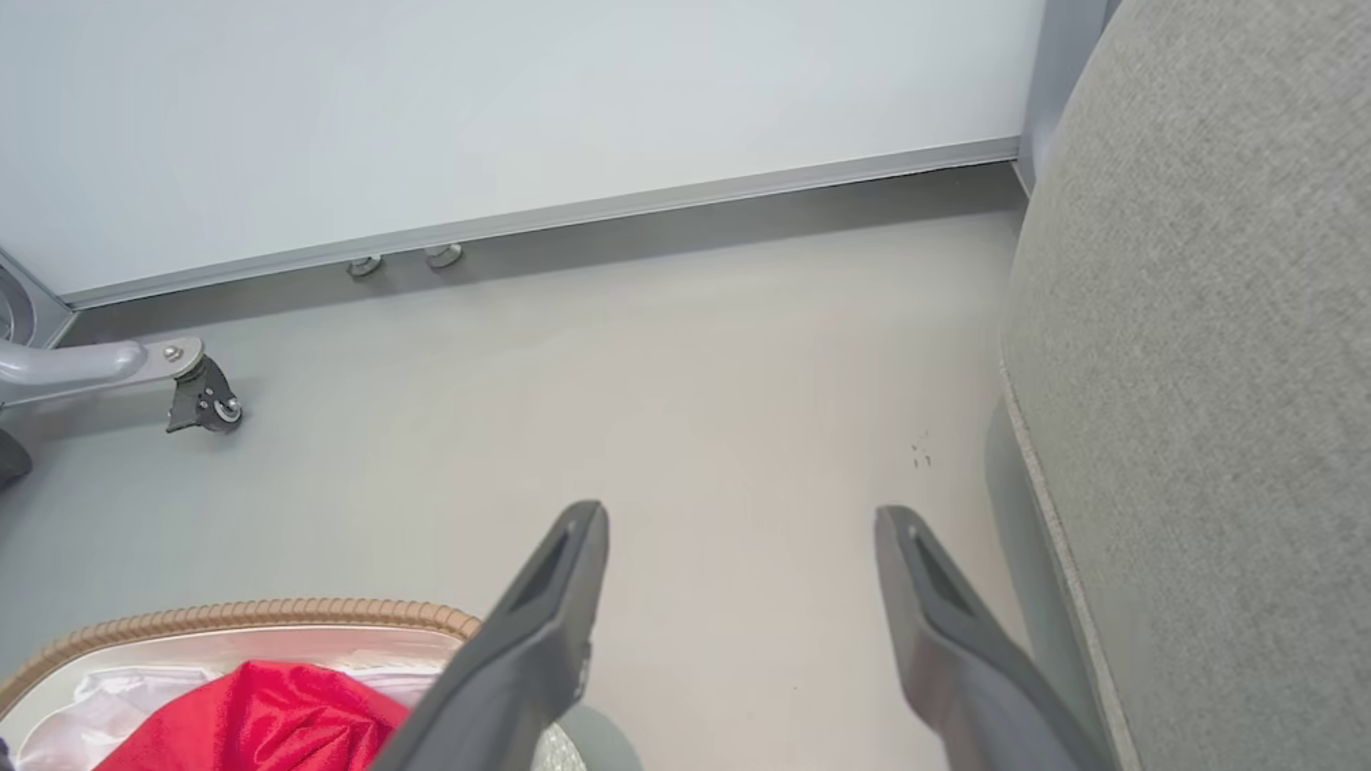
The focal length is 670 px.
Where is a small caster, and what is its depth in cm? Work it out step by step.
Position in the image: (203, 405)
Opposite edges: (205, 356), (205, 429)
Size in pixels = 429 − 356 = 73 px
Actual size ≈ 6.4 cm
Depth = focal length × actual size ÷ size in pixels = 670 × 6.4 ÷ 73 = 58.7 cm
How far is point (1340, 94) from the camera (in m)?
0.147
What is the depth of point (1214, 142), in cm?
17.9
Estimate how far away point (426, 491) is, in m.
0.526
